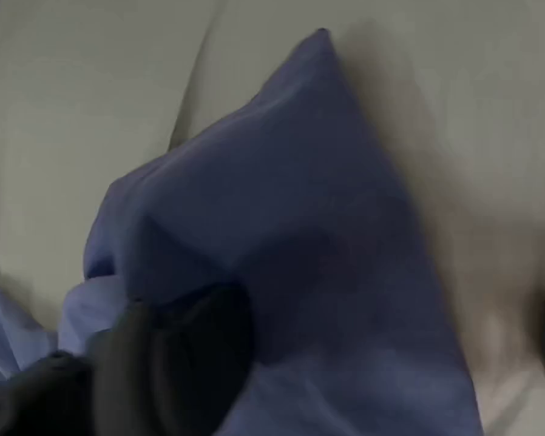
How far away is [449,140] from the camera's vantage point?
9.5 centimetres

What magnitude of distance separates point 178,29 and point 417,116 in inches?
5.27

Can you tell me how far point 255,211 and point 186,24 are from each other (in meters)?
0.113

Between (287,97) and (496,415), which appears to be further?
(287,97)

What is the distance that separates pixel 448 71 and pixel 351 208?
58 millimetres

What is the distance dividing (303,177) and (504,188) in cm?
6.3

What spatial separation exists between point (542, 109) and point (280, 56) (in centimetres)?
10.1

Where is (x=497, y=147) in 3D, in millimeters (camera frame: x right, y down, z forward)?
(68, -20, 88)

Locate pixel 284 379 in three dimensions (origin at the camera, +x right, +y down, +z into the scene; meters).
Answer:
(0.000, 0.057, 0.116)

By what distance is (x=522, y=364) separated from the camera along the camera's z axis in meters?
0.080

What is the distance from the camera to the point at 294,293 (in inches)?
4.59

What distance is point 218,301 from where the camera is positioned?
10.4 centimetres

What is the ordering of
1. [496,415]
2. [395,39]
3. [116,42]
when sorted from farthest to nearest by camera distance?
1. [116,42]
2. [395,39]
3. [496,415]

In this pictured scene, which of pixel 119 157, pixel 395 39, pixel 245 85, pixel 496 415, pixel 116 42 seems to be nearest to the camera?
pixel 496 415

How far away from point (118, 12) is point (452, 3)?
0.703 ft

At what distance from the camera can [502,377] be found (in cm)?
8.2

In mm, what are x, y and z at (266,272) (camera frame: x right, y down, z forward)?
(-2, 18, 118)

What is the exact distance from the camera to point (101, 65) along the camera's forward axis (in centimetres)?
19.5

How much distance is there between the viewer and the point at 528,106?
3.27 inches

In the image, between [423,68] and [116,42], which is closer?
[423,68]

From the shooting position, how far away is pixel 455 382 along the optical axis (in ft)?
0.292

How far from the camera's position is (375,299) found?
0.105 metres

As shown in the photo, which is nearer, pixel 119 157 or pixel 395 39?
pixel 395 39
